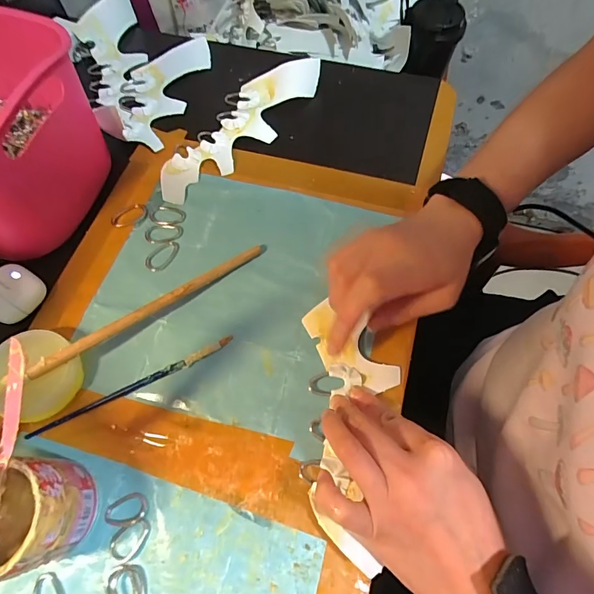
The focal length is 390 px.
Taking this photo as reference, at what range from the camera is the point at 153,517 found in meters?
0.276

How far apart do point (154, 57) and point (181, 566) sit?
20.77 inches

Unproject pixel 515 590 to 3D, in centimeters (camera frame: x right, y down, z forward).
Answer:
(12.0, 16.1, 21.8)

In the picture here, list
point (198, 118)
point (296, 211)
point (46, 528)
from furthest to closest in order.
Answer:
point (198, 118) → point (296, 211) → point (46, 528)

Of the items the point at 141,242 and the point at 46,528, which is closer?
the point at 46,528

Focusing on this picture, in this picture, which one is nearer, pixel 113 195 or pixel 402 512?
pixel 402 512

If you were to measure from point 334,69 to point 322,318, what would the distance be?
32.8cm

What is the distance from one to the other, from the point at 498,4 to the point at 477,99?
232 mm

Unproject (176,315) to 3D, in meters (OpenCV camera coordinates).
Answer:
(-0.104, 0.015, 0.338)

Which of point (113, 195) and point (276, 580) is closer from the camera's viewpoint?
point (276, 580)

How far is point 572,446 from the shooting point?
20.9 centimetres

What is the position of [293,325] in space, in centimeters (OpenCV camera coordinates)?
(-0.3, 2.4, 33.6)

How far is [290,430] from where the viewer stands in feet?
0.989

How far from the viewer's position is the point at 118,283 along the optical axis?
1.158 ft

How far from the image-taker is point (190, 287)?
0.333 metres

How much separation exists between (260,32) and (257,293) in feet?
1.537

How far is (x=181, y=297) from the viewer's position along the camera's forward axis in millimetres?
331

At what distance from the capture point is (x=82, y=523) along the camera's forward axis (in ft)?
0.856

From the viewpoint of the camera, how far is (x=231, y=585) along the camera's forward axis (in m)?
0.262

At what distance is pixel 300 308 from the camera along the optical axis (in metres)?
0.341

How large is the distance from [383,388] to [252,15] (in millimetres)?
586

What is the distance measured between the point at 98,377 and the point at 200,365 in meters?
0.084

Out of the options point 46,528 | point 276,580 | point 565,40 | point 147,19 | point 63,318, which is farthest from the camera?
point 565,40
